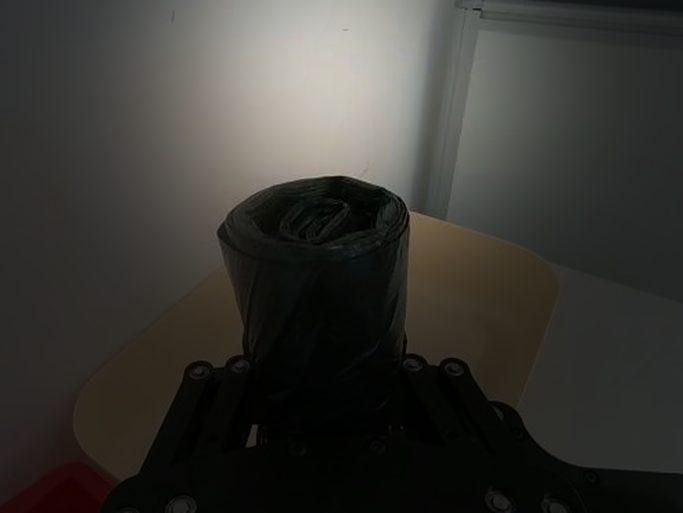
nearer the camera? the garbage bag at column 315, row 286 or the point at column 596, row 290 the garbage bag at column 315, row 286
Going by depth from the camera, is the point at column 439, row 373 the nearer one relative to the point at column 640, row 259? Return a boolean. true
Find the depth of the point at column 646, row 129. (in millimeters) 638 mm
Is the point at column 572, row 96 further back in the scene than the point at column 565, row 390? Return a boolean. true
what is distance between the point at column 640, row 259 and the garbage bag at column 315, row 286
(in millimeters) 702 mm
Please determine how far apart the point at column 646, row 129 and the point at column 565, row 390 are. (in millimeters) 335 mm
